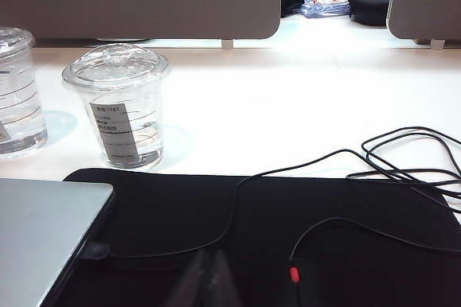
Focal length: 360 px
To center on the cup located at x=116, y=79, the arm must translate left.
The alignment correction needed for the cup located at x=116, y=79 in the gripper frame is 10.9 centimetres to the left and 5.0 centimetres down.
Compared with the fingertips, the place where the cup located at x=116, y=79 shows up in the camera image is higher.
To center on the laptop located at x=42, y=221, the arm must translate left.
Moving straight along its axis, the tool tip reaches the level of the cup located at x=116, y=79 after 22.8 centimetres.
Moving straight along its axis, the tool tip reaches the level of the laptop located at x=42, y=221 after 13.5 centimetres.
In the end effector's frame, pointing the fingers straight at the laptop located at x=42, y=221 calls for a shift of 15.1 centimetres to the left and 12.8 centimetres down.
